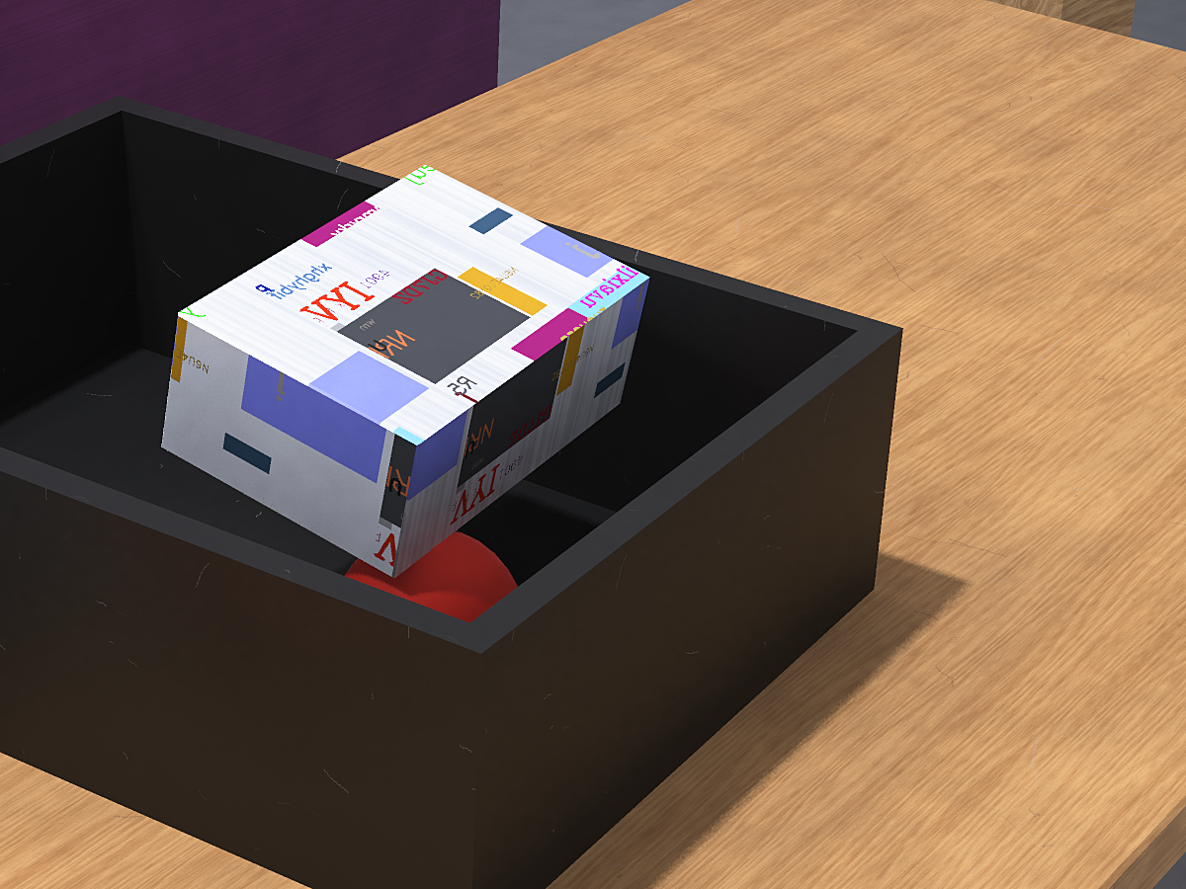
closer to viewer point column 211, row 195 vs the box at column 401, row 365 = box at column 401, row 365
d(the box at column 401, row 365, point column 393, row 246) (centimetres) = 8.0
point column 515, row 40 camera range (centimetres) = 355.3
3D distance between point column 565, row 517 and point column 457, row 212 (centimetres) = 16.2
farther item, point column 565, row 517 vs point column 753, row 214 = point column 753, row 214
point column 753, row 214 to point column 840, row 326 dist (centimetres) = 40.6
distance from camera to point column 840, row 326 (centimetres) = 113.8
